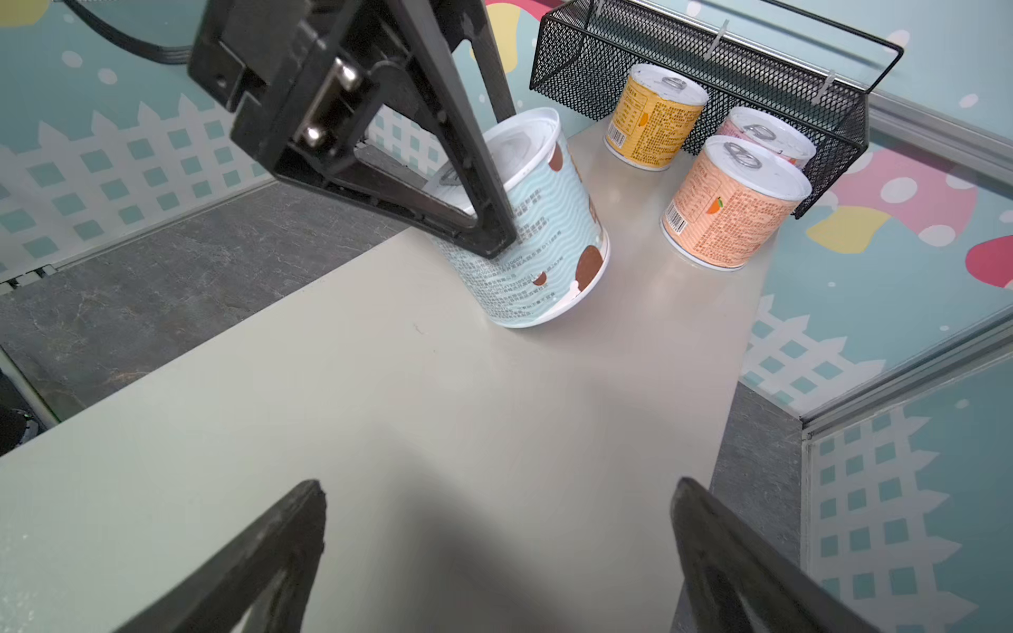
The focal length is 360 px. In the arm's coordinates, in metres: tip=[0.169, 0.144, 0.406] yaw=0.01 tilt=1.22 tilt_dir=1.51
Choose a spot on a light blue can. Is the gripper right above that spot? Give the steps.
Light blue can: pixel (542, 241)
Spot straight below the gripper: (466, 544)
Error right in the image ≈ 0.017 m
Error up in the image ≈ 0.090 m
Image right, in the arm's axes = (cos(yaw), sin(yaw)) = (cos(0.01), sin(0.01)) = (1.000, 0.010)
Image up, in the arm's axes = (-sin(yaw), cos(yaw)) = (-0.010, 1.000)
Move = error right · image right + error up · image up = 0.017 · (1.000, 0.010) + 0.090 · (-0.010, 1.000) = (0.016, 0.090) m
New position = tip + move = (0.169, 0.144) + (0.016, 0.090) = (0.185, 0.234) m
Distance to move = √(0.016² + 0.090²) = 0.091 m
Lined up (within 0.02 m)? 0.091 ≥ 0.02, so no
